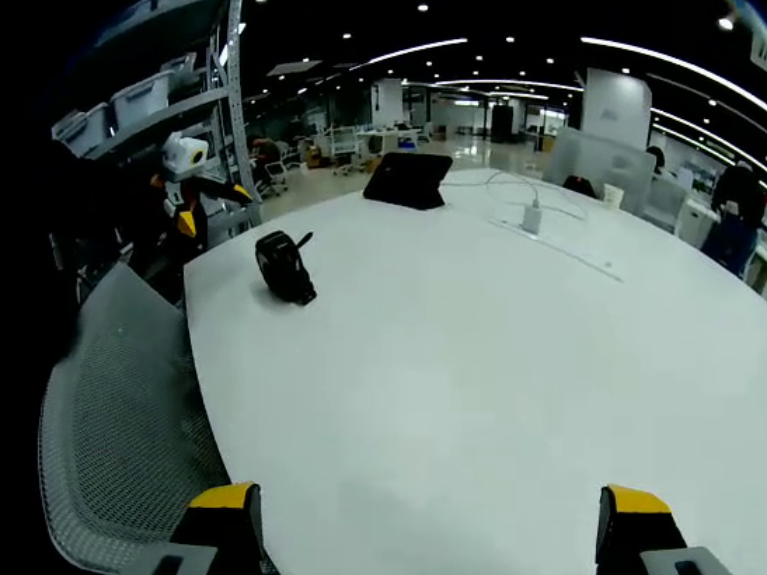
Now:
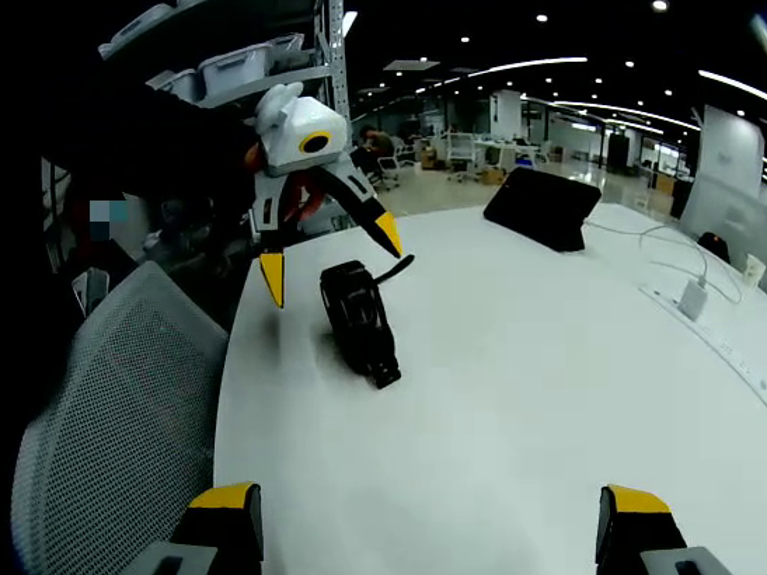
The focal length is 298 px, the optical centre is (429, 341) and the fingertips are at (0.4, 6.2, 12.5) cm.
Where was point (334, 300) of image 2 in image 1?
[268, 256]
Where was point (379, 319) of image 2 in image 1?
[297, 262]
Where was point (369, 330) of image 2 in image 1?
[292, 269]
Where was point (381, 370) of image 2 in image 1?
[304, 294]
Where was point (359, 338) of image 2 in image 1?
[286, 278]
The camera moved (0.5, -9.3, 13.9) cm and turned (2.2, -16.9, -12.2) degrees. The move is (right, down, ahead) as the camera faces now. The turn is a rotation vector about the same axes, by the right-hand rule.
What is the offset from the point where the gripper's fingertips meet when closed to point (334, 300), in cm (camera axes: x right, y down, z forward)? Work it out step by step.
In image 1: (268, 256)
Lens distortion: too large to triangulate
Estimated depth ~ 24.7 cm
Right of the camera ~ -8.3 cm
Down from the camera ~ -3.5 cm
Offset = (right, down, depth) - fingertips = (-8.3, -3.5, 24.7) - (0.4, 6.2, 12.5) = (-8.7, -9.7, 12.2) cm
If I closed now, would that point be between the fingertips? no
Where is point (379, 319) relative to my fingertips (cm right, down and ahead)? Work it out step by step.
In image 1: (297, 262)
Lens distortion: too large to triangulate
Estimated depth ~ 24.5 cm
Right of the camera = (x - centre x) * depth / focal length = (379 - 429) * 24.5 / 298 = -4.1 cm
Down from the camera = (y - centre y) * depth / focal length = (319 - 341) * 24.5 / 298 = -1.8 cm
Offset = (right, down, depth) - fingertips = (-4.1, -1.8, 24.5) - (0.4, 6.2, 12.5) = (-4.5, -8.0, 12.0) cm
If I closed now, would that point be between the fingertips? no
